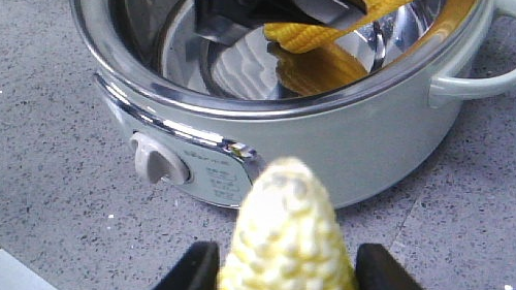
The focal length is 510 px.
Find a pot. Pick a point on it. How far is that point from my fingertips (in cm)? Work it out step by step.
Where the fingertips would meet: at (288, 277), depth ~ 12.0 cm
Pot: at (205, 111), depth ~ 24.3 cm
Ahead = object depth - fingertip depth = 24.3 - 12.0 = 12.3 cm
Right of the fingertips ~ -3.9 cm
Down from the fingertips ~ -4.9 cm
Distance = sqrt(ahead**2 + right**2 + down**2) = sqrt(12.3**2 + (-3.9)**2 + (-4.9)**2) = 13.8 cm
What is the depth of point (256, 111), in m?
0.241
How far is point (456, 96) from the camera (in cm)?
25.6
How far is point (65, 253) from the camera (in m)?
0.359
